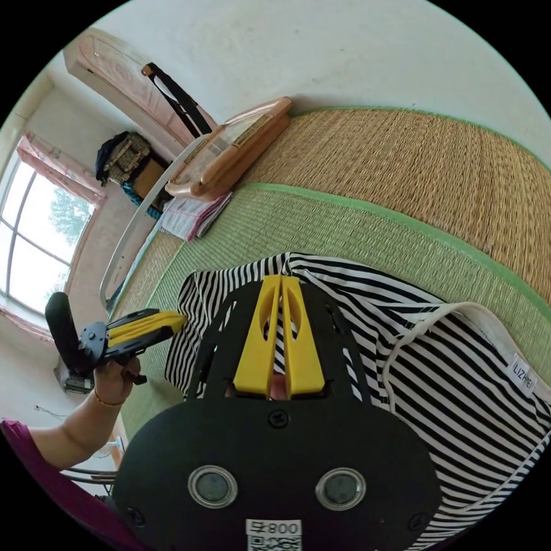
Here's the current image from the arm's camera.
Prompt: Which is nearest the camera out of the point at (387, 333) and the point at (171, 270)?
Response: It's the point at (387, 333).

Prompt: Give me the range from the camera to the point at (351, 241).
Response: It's about 19.1 cm away.

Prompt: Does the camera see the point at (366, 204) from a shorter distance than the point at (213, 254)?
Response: Yes

